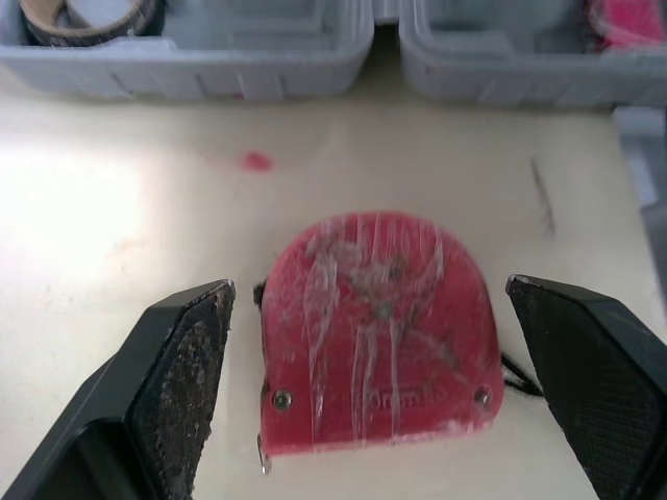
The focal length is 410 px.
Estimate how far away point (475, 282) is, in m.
0.10
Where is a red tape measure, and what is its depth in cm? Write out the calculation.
Pixel: (379, 333)
Edge pixels: (263, 352), (491, 307)
Span in the image = √((491 - 263)² + (352 - 307)²) = 232 px
True span ≈ 5.2 cm
Depth = focal length × true span / span in the image = 410 × 5.2 / 232 = 9.2 cm
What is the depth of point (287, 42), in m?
0.12
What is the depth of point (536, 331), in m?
0.09
